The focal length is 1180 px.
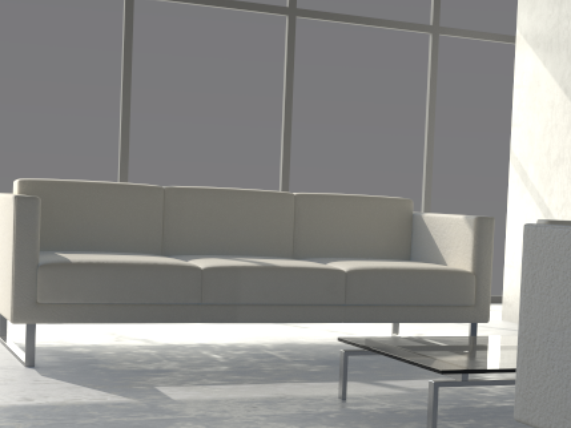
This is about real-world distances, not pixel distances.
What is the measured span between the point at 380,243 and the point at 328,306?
2.58 feet

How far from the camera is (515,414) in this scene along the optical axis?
2537 millimetres

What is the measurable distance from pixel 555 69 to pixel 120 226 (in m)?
2.55

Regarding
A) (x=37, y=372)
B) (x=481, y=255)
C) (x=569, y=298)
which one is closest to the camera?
(x=569, y=298)

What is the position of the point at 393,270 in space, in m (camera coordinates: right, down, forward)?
(0.42, 0.22, 4.64)

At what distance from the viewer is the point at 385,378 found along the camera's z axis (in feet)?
13.7

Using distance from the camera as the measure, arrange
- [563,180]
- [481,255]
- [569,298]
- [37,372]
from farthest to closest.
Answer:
[563,180]
[481,255]
[37,372]
[569,298]

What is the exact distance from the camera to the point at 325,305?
15.0 feet

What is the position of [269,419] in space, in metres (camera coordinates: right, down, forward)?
(-0.04, 0.58, 3.34)

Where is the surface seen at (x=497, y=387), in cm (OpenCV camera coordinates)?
(73, 61, 404)

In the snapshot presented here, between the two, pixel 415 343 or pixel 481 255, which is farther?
pixel 481 255

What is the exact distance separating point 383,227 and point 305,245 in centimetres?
38

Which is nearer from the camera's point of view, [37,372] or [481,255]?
[37,372]

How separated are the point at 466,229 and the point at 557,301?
2455 millimetres

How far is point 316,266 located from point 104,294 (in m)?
0.81

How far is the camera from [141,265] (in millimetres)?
4310

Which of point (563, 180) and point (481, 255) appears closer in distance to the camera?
point (481, 255)

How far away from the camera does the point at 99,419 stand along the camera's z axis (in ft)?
10.7

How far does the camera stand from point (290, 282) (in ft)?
14.7

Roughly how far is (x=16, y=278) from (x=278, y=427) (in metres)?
1.35

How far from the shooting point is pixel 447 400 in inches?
147

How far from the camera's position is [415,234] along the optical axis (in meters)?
5.29

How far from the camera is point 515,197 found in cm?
646
